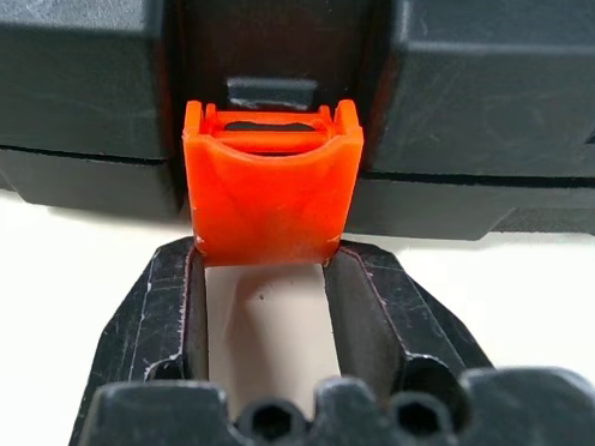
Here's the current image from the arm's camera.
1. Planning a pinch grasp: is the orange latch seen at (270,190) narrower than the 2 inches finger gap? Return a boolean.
True
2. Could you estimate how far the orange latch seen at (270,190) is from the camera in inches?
3.2
